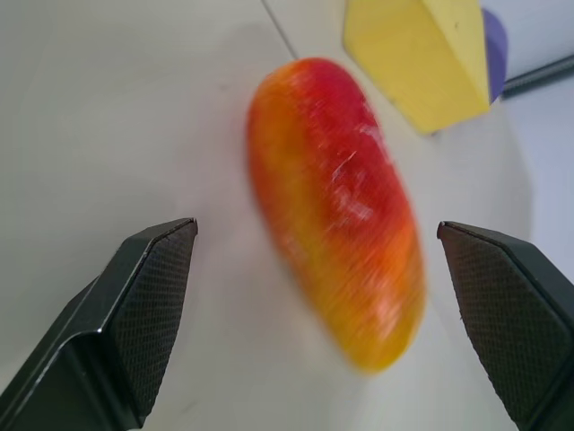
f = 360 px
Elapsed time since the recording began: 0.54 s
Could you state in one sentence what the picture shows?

The picture shows a shiny red and yellow mango-like object on a light surface, with black gripper fingers at the lower edges and a yellow object behind it.

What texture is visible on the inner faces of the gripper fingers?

The inner faces have a fine, mesh-like texture.

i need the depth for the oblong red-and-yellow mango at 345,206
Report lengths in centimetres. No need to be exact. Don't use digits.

Twelve centimetres.

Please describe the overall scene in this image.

A glossy, oblong red, orange and yellow object resembling a mango lies on a pale surface between two dark gripper fingers. Behind it, a yellow block-like object and a purple object are partly visible near the upper right. The picture is slightly blurred.

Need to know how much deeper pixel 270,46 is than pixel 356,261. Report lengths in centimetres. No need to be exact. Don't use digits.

Five centimetres.

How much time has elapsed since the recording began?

The elapsed time is 0.54 s.

